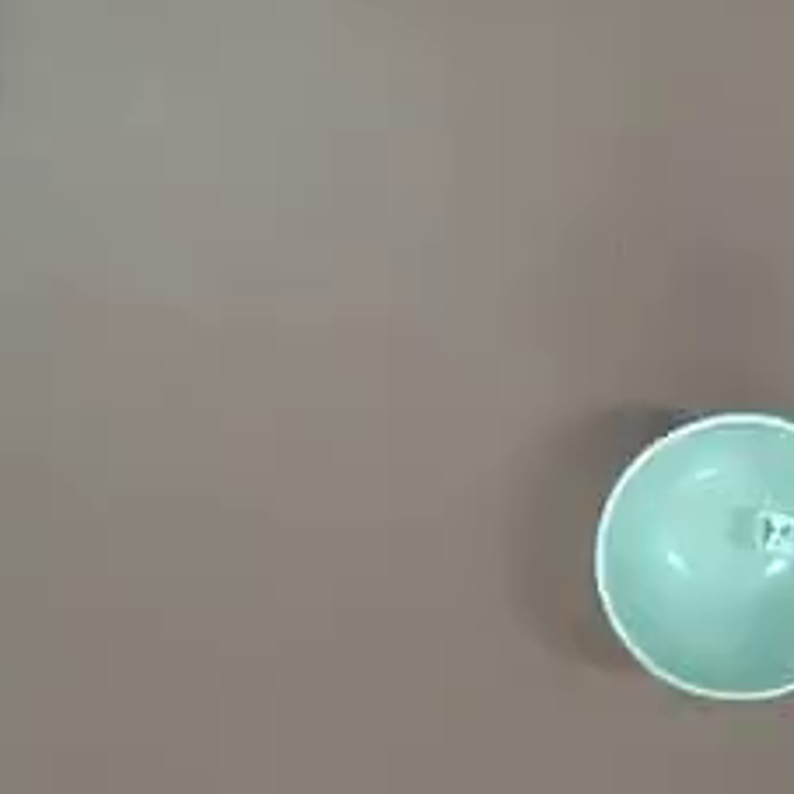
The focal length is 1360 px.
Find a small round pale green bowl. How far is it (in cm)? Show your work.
Pixel: (739, 554)
Edge pixels: (741, 414), (741, 701)
Apparent span = 701 - 414 = 287 px
Physical span: about 12.2 cm
Distance from the camera = focal length * physical span / apparent span = 1360 * 12.2 / 287 = 57.8 cm
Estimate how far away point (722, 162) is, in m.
0.597
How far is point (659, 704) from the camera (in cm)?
62.5
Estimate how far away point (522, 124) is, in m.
0.596
